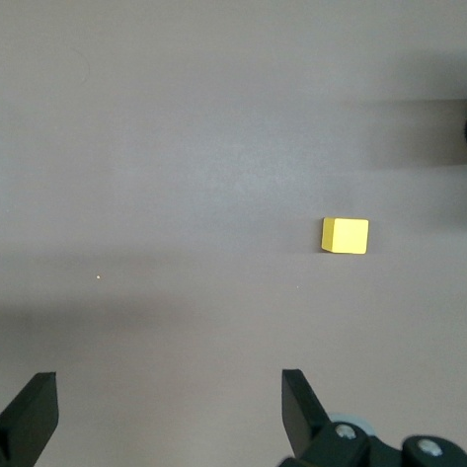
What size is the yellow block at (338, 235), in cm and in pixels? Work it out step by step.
Actual size ≈ 6.0 cm
Edges: (323, 234), (366, 237)
Size in the image = sqrt((366 - 323)^2 + (237 - 234)^2) = 43 px
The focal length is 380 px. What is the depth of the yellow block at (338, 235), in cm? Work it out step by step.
Distance = focal length * actual size / size in the image = 380 * 6.0 / 43 = 53.0 cm
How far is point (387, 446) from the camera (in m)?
0.108
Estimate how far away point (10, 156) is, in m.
0.579
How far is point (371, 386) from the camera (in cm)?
61.4
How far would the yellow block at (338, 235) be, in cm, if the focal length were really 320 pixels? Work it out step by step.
Distance = focal length * actual size / size in the image = 320 * 6.0 / 43 = 44.7 cm
